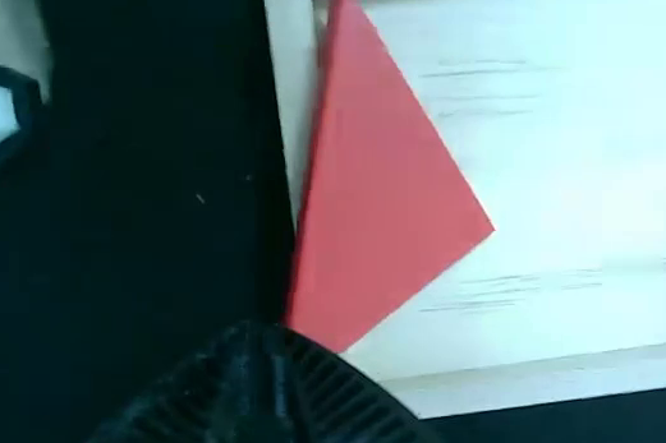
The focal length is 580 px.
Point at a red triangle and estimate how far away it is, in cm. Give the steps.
Position in the image: (380, 184)
Edge pixels: (308, 164), (470, 187)
Apparent span = sqrt((470 - 308)^2 + (187 - 164)^2) = 164 px
True span: about 4.1 cm
Depth = focal length * true span / apparent span = 580 * 4.1 / 164 = 14.5 cm
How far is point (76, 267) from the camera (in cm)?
14.6
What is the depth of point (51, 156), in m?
0.138
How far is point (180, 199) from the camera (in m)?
0.143
